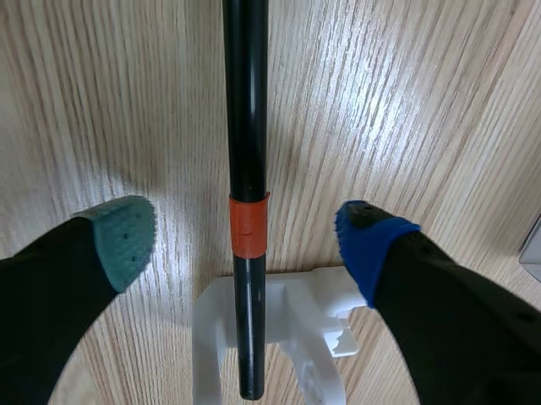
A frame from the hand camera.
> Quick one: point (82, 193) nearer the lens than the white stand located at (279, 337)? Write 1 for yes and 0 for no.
1
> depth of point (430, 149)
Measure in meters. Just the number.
0.139
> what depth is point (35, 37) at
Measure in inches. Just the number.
3.6
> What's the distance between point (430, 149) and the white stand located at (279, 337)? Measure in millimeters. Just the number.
106
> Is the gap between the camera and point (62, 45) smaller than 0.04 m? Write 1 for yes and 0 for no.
0
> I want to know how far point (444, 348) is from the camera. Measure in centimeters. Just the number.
7.6
